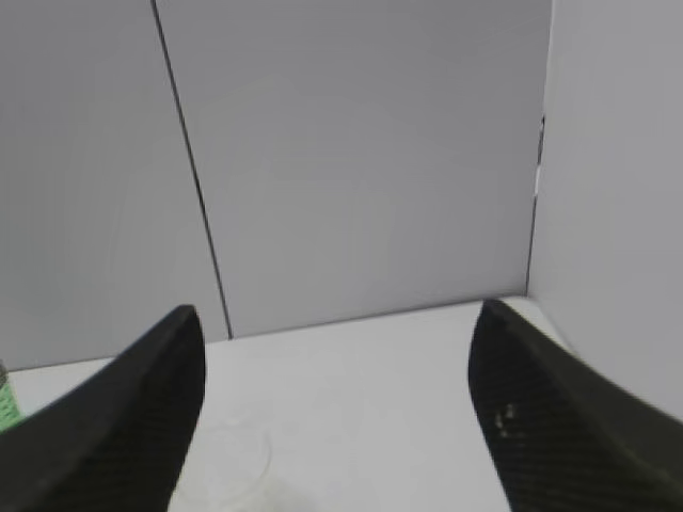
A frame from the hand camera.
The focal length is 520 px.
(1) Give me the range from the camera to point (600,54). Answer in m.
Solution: 0.481 m
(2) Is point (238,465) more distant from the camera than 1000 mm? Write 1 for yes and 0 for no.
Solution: 0
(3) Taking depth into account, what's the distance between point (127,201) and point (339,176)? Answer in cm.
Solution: 23.1 cm
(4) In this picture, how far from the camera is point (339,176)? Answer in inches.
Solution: 22.9 in
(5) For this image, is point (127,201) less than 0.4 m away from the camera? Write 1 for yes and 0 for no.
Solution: 0
